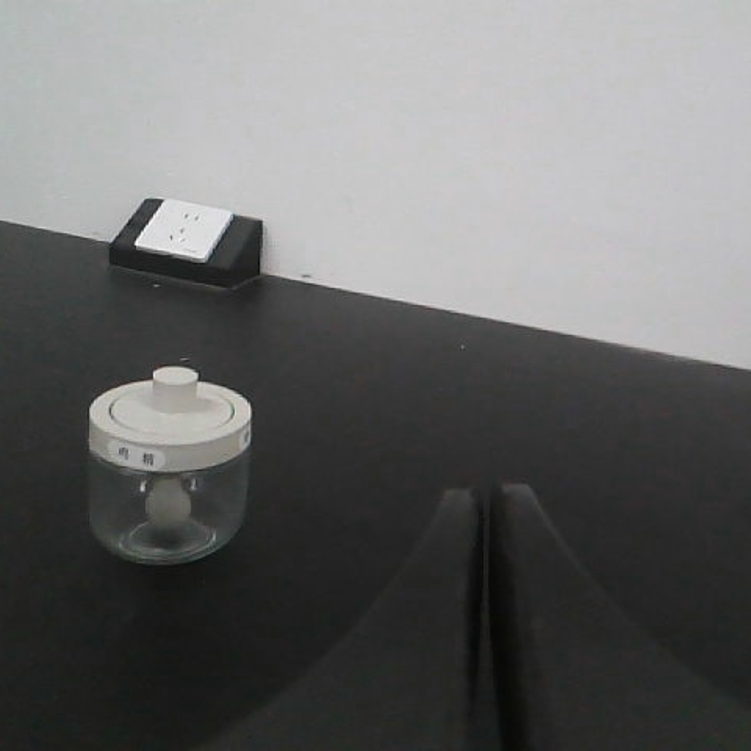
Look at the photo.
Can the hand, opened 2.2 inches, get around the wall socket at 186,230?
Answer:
no
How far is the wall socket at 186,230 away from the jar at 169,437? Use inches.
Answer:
23.1 inches
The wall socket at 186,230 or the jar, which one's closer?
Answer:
the jar
